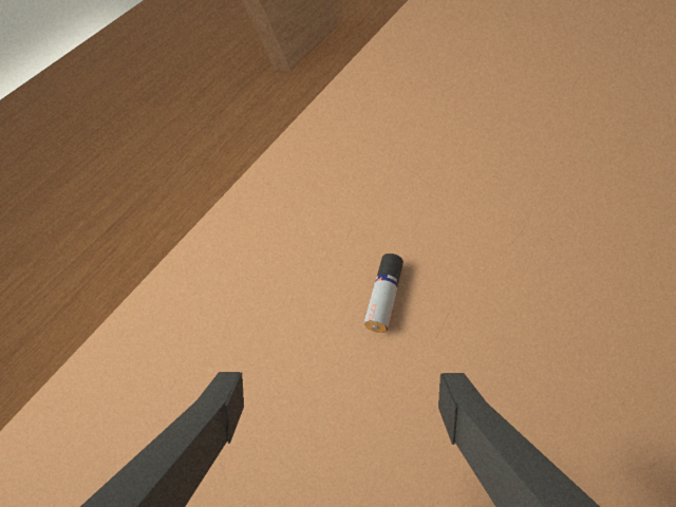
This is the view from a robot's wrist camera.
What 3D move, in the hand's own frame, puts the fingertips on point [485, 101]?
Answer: 12.2 cm right; 11.8 cm up; 25.6 cm forward.
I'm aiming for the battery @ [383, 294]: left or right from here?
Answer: Right.
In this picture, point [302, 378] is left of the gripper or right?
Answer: Left.
